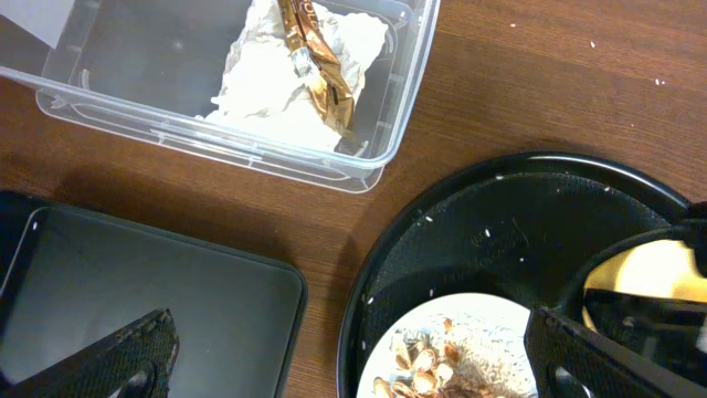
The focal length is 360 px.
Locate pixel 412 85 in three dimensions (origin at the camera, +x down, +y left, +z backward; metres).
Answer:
(-0.072, -0.037, -0.227)

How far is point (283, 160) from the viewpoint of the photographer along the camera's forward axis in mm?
323

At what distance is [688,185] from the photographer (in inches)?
13.02

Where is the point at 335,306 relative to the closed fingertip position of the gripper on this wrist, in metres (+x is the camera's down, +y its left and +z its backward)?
(0.059, 0.016, -0.215)

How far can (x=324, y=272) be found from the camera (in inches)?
12.38

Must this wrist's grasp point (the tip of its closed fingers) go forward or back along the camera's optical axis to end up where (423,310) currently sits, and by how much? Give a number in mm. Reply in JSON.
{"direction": "forward", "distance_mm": 203}

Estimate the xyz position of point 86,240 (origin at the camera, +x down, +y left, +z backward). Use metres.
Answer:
(0.035, 0.235, -0.311)

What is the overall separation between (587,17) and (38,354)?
1.933 feet

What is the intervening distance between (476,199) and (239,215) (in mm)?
213

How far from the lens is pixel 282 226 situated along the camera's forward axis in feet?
1.047

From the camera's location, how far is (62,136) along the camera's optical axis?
326 millimetres

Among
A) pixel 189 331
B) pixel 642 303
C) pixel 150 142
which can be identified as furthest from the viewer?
pixel 150 142

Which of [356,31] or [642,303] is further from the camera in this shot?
[356,31]

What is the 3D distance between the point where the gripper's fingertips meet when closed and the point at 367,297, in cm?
21.9

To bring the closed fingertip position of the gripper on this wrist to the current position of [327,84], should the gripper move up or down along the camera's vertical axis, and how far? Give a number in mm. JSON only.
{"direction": "up", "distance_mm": 129}

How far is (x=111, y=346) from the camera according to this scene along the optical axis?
0.071m

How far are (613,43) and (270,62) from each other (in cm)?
33.3

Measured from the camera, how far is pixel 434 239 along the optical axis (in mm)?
317

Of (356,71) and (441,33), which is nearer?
(356,71)

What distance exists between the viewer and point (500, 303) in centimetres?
29.5

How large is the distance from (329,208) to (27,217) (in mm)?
264

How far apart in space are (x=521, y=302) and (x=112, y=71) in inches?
16.85

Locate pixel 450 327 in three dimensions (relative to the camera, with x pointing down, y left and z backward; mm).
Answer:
(108, -81, -301)

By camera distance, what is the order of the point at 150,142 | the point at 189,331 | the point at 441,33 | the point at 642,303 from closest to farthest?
the point at 642,303
the point at 189,331
the point at 150,142
the point at 441,33

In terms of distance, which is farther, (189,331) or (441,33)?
(441,33)

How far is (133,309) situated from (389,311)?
0.720 ft

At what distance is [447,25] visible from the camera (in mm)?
350
